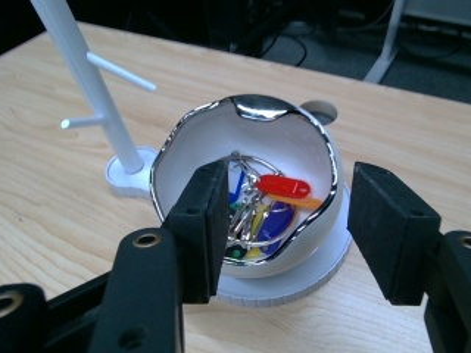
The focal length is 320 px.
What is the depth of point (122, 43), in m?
0.544
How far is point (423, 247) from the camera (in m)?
0.074
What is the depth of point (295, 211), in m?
0.258
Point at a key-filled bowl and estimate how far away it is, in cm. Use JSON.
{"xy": [256, 131], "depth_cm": 27.6}
